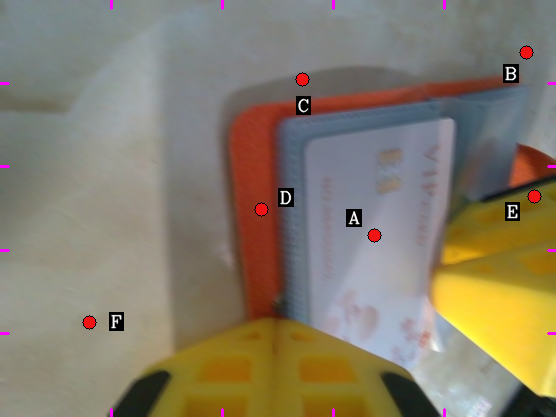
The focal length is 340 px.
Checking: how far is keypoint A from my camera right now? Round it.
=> ~0.10 meters.
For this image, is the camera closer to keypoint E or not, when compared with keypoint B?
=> Yes.
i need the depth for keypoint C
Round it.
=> ~0.08 meters.
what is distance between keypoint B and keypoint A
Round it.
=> ~0.14 meters.
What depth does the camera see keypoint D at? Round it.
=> ~0.08 meters.
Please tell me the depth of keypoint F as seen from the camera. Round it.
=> ~0.07 meters.
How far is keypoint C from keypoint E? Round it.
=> ~0.10 meters.
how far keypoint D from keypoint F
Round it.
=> ~0.04 meters.
